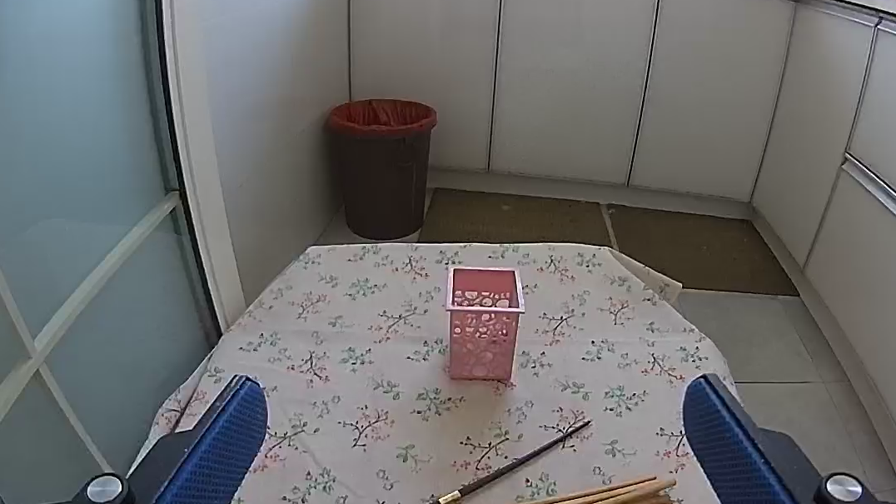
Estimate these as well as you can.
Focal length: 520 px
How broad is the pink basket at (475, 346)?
Roughly 2.6 inches.
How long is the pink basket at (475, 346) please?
Roughly 4.7 inches.
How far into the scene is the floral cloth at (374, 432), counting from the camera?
Roughly 18.6 inches.
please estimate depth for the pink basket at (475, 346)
Roughly 20.5 inches.
